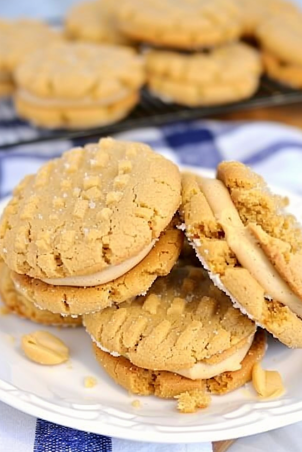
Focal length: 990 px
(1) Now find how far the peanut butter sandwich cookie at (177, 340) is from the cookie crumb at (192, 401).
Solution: ~2.0 cm
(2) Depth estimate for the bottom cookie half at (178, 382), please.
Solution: ~31.4 cm
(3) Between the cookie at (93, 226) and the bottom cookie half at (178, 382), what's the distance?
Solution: ~5.6 cm
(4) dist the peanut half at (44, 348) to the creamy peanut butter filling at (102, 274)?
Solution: ~3.8 cm
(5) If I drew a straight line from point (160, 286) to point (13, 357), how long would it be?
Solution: ~5.5 cm
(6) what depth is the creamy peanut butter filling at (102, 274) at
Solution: ~31.4 cm
